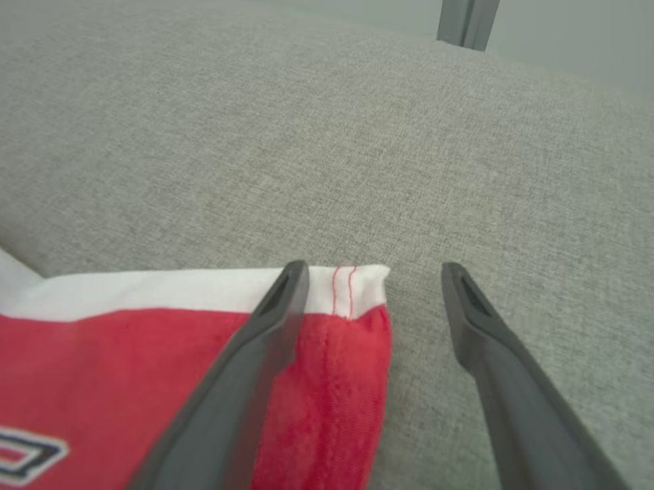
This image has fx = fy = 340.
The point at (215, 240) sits 12.7 centimeters from the camera.
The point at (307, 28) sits 23.2 centimeters from the camera.
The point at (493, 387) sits 6.5 centimeters from the camera.
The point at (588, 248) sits 11.5 centimeters from the camera.
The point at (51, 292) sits 12.0 centimeters from the camera.
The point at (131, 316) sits 11.1 centimeters from the camera.
